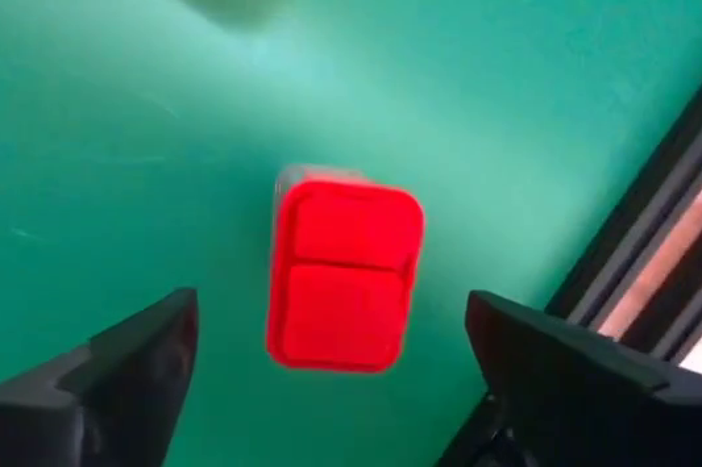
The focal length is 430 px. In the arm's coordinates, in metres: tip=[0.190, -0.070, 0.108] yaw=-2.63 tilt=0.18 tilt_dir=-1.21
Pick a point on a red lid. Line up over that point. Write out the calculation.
Red lid: at (348, 238)
Where the gripper would land: (326, 274)
Gap right in the image ≈ 0.006 m
Gap up in the image ≈ 0.011 m
Image right, in the arm's axes = (cos(yaw), sin(yaw)) = (cos(-2.63), sin(-2.63)) = (-0.872, -0.490)
Image up, in the arm's axes = (-sin(yaw), cos(yaw)) = (0.490, -0.872)
Move = gap right × image right + gap up × image up = 0.006 × (-0.872, -0.490) + 0.011 × (0.490, -0.872) = (0.000, -0.013) m
New position = tip + move = (0.190, -0.070) + (0.000, -0.013) = (0.190, -0.083) m
Length of the move = √(0.000² + (-0.013)²) = 0.013 m
Lined up to begin with (within 0.02 m)? 0.013 < 0.02, so yes
